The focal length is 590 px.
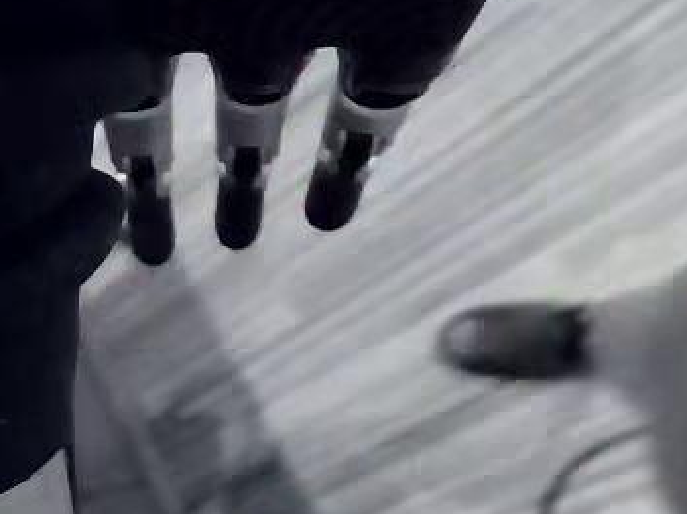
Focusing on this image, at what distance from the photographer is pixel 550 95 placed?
2.133 ft

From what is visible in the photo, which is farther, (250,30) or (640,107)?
(640,107)

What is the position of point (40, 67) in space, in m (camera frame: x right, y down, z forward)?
(-0.025, -0.016, 0.048)

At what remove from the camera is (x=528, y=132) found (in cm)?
64.9

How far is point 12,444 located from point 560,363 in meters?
0.593

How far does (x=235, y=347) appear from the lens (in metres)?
0.712

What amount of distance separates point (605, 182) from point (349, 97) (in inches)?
21.36

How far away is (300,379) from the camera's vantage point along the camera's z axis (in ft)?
2.225

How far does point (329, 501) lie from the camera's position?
0.641m

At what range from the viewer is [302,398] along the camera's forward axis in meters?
0.673

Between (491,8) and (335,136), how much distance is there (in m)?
0.595

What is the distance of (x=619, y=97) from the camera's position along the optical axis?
2.071 feet

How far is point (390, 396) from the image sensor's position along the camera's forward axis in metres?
0.641

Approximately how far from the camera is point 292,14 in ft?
0.272

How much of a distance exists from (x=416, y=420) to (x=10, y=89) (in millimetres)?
620

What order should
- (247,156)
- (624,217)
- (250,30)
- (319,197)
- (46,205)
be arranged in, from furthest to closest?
(624,217) → (319,197) → (247,156) → (250,30) → (46,205)

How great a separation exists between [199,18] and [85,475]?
1.185ft

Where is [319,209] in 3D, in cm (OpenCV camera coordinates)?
(-0.8, -1.4, 18.4)

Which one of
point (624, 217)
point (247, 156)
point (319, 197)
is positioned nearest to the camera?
point (247, 156)

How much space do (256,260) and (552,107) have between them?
0.335m

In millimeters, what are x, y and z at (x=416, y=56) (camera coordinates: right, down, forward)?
(10, -30, 102)

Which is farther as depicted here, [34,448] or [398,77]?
[398,77]

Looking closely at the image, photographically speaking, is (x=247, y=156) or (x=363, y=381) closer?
(x=247, y=156)
